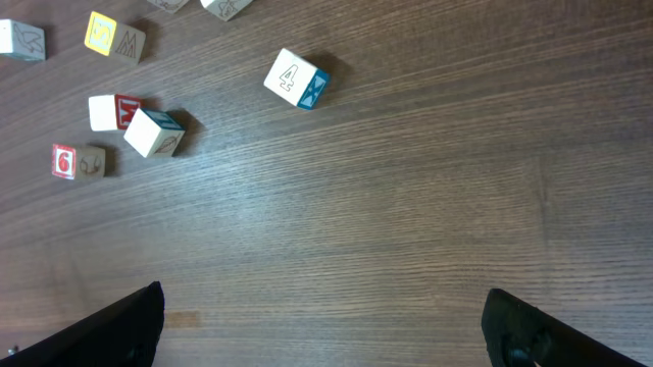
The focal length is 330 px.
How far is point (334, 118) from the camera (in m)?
0.25
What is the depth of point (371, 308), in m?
0.26
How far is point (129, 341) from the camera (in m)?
0.08
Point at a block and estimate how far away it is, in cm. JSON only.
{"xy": [296, 81], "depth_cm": 22.9}
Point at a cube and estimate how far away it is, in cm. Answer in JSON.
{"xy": [21, 36], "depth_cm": 31.6}
